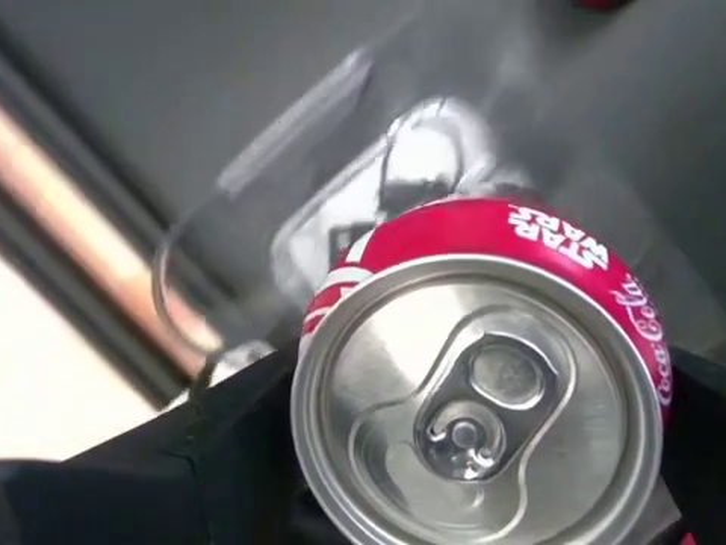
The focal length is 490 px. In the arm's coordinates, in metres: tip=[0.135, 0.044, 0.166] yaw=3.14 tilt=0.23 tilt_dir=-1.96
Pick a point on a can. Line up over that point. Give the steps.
Can: pixel (481, 383)
Spot straight below the gripper: (472, 365)
Gap right in the picture: about -0.007 m
Gap up in the picture: about 0.011 m (measured in the arm's xy plane; from this camera angle, the point appears below the landing spot)
Picture right, in the arm's axes = (cos(yaw), sin(yaw)) = (cos(3.14), sin(3.14)) = (-1.000, 0.002)
Picture up, in the arm's axes = (-sin(yaw), cos(yaw)) = (-0.002, -1.000)
Move = gap right * picture right + gap up * picture up = -0.007 * (-1.000, 0.002) + 0.011 * (-0.002, -1.000) = (0.007, -0.011) m
New position = tip + move = (0.135, 0.044) + (0.007, -0.011) = (0.142, 0.033) m
Length of the move = sqrt(0.007^2 + (-0.011)^2) = 0.013 m
Lined up already (within 0.02 m)? 0.013 < 0.02, so yes
